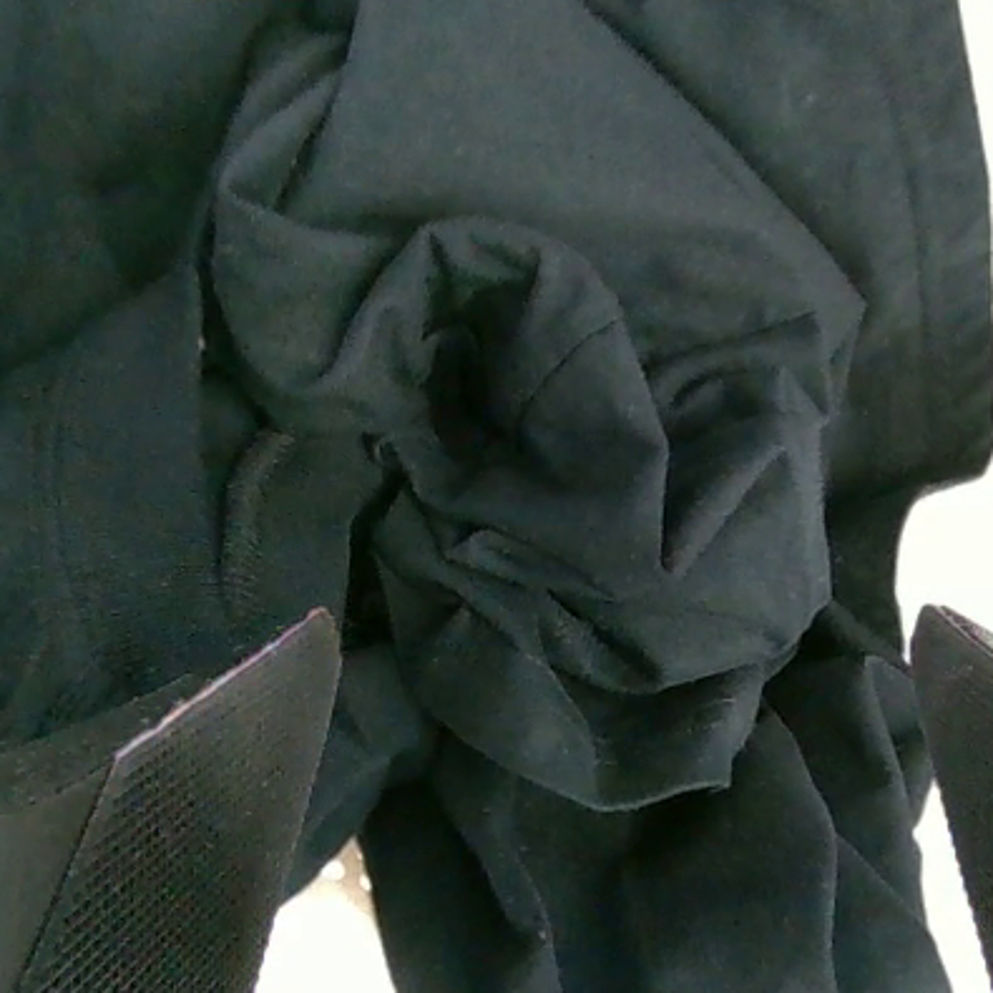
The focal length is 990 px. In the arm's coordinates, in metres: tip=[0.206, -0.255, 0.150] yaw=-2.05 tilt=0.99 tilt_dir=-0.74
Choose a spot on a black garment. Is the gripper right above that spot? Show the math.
Black garment: pixel (574, 380)
Going straight down, the gripper lands at: (527, 615)
Offset right in the picture ≈ 0.006 m
Offset up in the picture ≈ 0.046 m
Picture right, in the arm's axes = (cos(yaw), sin(yaw)) = (cos(-2.05), sin(-2.05)) = (-0.461, -0.887)
Picture up, in the arm's axes = (-sin(yaw), cos(yaw)) = (0.887, -0.461)
Move = offset right · picture right + offset up · picture up = 0.006 · (-0.461, -0.887) + 0.046 · (0.887, -0.461) = (0.038, -0.027) m
Target = tip + move = (0.206, -0.255) + (0.038, -0.027) = (0.244, -0.282) m
Distance to move = √(0.038² + (-0.027)²) = 0.047 m
Lined up (within 0.02 m)? 0.047 ≥ 0.02, so no
